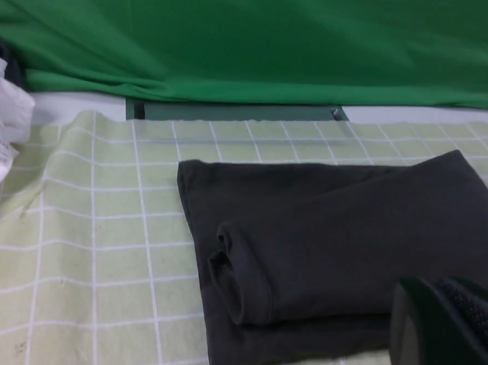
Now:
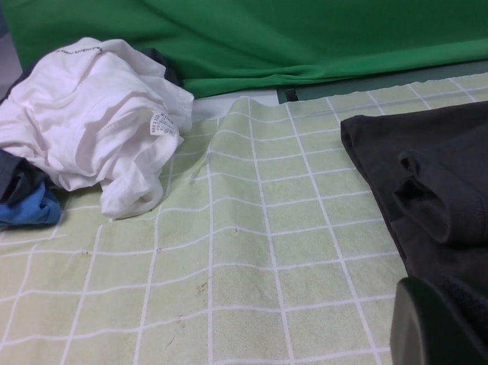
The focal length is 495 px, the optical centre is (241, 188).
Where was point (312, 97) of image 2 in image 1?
[158, 117]
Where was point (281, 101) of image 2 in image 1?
[128, 116]
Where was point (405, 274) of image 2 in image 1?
[205, 344]
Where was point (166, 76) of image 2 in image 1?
[6, 72]
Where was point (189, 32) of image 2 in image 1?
[38, 23]
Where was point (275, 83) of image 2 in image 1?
[124, 93]
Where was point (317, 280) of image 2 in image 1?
[131, 341]
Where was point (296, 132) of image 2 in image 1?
[137, 160]
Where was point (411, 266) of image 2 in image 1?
[209, 342]
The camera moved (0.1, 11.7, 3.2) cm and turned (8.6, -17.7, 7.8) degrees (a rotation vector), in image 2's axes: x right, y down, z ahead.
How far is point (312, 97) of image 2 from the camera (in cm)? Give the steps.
In image 1: (158, 117)
Lens distortion: small
Without the rotation = (158, 117) rotated by (-8.6, 17.7, -7.8) degrees = (308, 194)
Parallax in y = 194 - 97 = 97 px
Pixels from centre = 194 - 188 = 6 px
Depth = (focal length * move down - pixels from centre * move ahead) / parallax = (495 * 11.7 - 6 * 3.2) / 97 = (5791.5 - 19.2) / 97 = 5772.3 / 97 = 59.5 cm
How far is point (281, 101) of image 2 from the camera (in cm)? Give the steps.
In image 1: (128, 116)
Lens distortion: small
Without the rotation = (128, 116) rotated by (-8.6, 17.7, -7.8) degrees = (280, 197)
Parallax in y = 197 - 101 = 96 px
Pixels from centre = 197 - 188 = 9 px
Depth = (focal length * move down - pixels from centre * move ahead) / parallax = (495 * 11.7 - 9 * 3.2) / 96 = (5791.5 - 28.8) / 96 = 5762.7 / 96 = 60.0 cm
